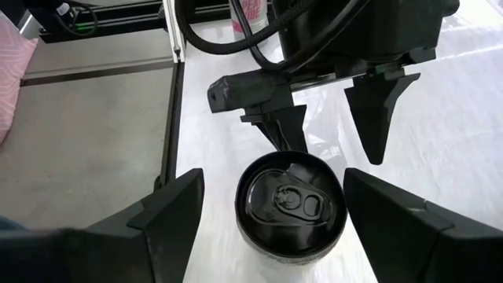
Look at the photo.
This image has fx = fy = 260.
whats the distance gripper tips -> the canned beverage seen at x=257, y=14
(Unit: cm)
34.7 cm.

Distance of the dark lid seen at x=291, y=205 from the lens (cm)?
12.7 cm.

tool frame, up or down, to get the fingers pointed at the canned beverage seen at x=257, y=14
Up.

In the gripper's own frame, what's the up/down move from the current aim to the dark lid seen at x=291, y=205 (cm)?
Down: 1.8 cm.

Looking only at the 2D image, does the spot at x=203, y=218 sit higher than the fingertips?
No.

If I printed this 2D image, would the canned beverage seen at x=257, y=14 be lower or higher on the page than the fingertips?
Higher.

